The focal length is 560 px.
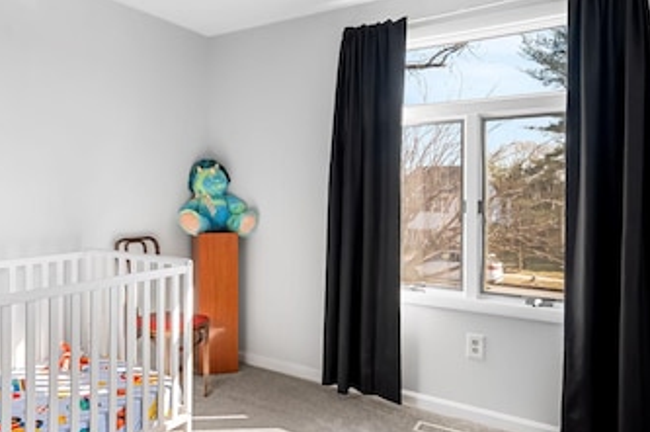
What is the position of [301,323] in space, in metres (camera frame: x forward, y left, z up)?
(3.61, 0.17, -0.69)

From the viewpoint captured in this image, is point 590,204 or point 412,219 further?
point 412,219

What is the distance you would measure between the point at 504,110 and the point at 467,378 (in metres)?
1.39

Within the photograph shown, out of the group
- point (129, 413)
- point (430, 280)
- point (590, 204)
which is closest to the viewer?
point (129, 413)

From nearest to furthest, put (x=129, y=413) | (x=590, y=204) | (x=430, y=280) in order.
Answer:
(x=129, y=413) → (x=590, y=204) → (x=430, y=280)

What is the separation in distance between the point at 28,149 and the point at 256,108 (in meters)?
1.57

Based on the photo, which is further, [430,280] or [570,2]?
[430,280]

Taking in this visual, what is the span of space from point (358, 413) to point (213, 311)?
1.10 metres

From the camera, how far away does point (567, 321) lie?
281 centimetres

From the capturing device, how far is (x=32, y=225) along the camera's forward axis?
2.61 meters

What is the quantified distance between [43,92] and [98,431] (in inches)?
68.3

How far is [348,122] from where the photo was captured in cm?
329

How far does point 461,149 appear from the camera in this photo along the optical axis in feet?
10.6

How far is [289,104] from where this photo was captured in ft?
11.9

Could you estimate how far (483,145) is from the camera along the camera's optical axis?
126 inches

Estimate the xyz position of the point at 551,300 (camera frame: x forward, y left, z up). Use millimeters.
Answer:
(3068, -1080, -424)

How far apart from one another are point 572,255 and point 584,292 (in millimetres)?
171

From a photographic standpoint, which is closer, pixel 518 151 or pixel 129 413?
pixel 129 413

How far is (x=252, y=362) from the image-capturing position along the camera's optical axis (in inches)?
149

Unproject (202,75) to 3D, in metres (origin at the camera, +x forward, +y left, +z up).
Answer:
(3.86, 0.87, 0.98)

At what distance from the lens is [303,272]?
3590mm

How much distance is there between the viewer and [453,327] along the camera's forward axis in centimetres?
318

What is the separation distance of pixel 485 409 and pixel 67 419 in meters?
2.13
